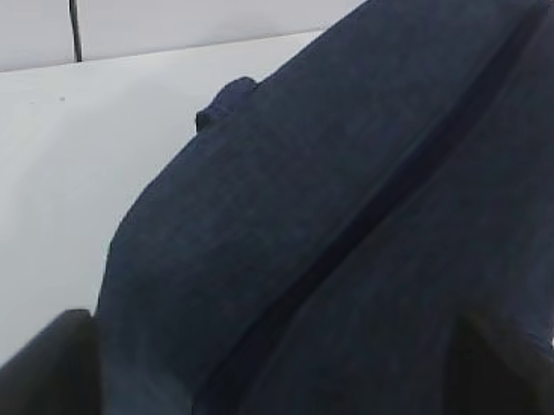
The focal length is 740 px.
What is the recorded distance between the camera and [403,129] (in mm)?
198

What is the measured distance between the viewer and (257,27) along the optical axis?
458 millimetres

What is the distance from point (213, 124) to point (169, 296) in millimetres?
46

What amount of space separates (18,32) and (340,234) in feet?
0.909

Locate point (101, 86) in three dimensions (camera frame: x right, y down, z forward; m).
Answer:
(-0.099, -0.068, 0.415)

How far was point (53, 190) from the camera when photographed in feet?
1.206

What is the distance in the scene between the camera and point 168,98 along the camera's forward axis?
16.53 inches

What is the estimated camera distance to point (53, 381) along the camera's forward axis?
98mm

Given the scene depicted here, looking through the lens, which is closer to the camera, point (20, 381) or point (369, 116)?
point (20, 381)

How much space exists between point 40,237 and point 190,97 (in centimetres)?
12.4

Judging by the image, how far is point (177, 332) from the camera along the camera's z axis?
0.167 meters

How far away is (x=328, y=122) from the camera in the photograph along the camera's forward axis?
0.641 ft

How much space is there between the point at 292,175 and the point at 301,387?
51 mm

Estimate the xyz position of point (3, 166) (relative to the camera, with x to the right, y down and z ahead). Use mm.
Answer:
(-137, -21, 370)

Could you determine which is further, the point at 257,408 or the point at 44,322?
the point at 44,322

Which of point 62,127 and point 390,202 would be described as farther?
point 62,127

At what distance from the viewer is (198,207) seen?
176mm
